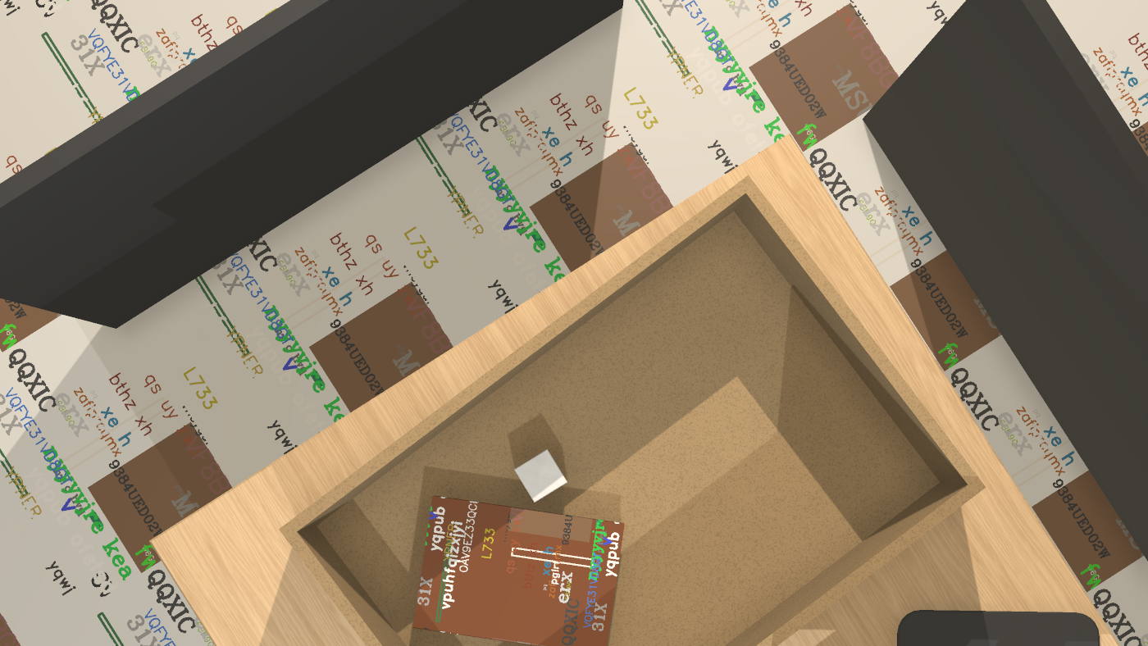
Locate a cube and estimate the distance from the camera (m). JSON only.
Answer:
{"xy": [540, 475], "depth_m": 3.016}

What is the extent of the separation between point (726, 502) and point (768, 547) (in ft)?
0.218

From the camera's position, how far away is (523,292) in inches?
156.45

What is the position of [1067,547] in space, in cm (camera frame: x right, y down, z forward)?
(69.9, 31.8, 395.7)

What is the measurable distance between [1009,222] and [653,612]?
2.396 ft

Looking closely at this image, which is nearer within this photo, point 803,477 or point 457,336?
point 803,477

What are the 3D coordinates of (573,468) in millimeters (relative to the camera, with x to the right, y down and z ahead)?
(0, 160, 3059)

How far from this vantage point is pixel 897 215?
3979mm

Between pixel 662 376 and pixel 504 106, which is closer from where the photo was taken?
pixel 662 376

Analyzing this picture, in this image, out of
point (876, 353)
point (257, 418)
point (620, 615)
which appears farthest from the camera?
point (257, 418)

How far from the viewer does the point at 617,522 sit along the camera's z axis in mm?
3055

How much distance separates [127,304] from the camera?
381.4 cm

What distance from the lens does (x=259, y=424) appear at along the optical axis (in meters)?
3.965

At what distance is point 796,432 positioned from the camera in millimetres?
3060

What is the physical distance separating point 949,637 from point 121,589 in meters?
1.391

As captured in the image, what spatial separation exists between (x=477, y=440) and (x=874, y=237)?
3.579 ft

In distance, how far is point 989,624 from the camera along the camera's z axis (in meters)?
3.044

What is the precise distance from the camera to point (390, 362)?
3.969 meters
